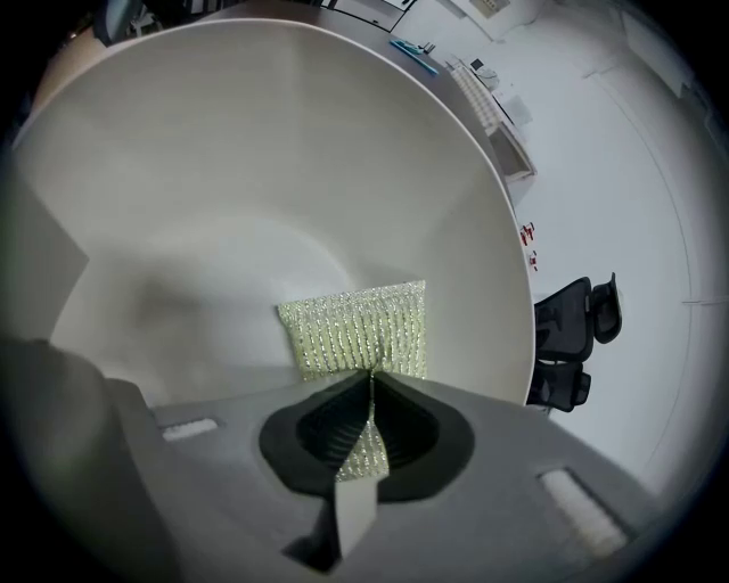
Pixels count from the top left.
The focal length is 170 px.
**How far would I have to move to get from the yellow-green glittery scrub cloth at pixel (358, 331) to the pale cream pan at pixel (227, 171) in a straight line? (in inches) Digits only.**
5.2

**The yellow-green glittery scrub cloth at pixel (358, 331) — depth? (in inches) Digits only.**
4.6

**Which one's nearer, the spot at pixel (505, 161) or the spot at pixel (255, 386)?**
spot at pixel (255, 386)

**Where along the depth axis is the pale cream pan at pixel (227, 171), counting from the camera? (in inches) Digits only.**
2.9

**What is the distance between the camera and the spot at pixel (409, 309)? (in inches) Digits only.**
4.6

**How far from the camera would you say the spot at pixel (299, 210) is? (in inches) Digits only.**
4.1

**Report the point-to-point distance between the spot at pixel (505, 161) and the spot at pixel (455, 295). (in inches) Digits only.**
105.0

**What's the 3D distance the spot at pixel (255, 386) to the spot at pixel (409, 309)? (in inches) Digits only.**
4.6

